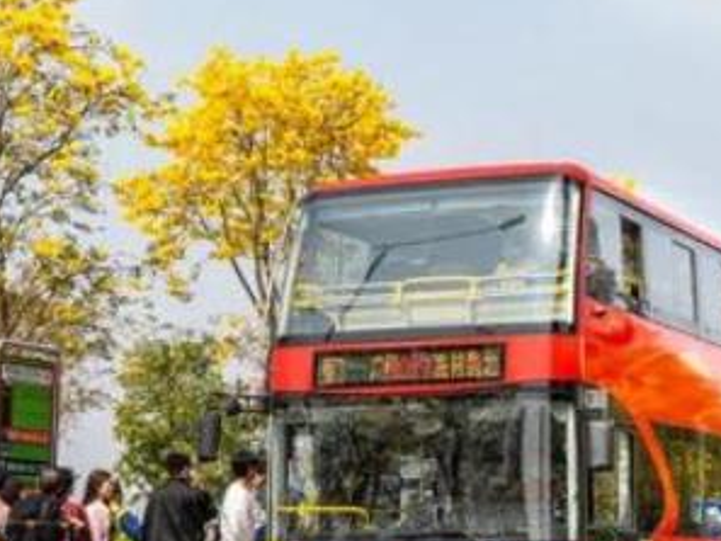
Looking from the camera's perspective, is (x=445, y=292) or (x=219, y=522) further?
(x=219, y=522)

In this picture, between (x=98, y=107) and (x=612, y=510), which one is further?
(x=98, y=107)

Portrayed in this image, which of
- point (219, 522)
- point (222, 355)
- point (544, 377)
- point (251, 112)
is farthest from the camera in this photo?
point (251, 112)

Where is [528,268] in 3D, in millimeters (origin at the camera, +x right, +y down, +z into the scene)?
(1298, -19, 16552)

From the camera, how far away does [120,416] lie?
32198 mm

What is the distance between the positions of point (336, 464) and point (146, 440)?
49.5 feet

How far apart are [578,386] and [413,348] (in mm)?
1348

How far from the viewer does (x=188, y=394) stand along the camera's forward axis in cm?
3172

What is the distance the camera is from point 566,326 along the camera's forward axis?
16349mm

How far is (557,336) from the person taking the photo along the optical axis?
1632 centimetres

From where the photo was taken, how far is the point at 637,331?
17533 millimetres

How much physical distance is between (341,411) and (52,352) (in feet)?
17.1

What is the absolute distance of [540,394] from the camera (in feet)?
53.4

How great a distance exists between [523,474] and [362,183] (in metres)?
2.77

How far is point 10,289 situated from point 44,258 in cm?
79

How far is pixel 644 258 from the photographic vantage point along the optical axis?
18.0 metres

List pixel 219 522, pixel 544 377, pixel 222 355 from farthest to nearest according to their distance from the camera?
pixel 222 355, pixel 219 522, pixel 544 377

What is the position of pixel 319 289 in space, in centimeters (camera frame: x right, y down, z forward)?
(-33, 16, 1719)

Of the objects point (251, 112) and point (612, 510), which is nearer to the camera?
point (612, 510)

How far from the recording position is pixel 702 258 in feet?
64.3

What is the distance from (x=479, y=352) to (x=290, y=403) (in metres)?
1.63

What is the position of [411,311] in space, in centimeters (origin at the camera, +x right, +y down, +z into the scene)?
(40, 32, 1684)

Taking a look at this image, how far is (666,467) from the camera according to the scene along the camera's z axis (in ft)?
59.2
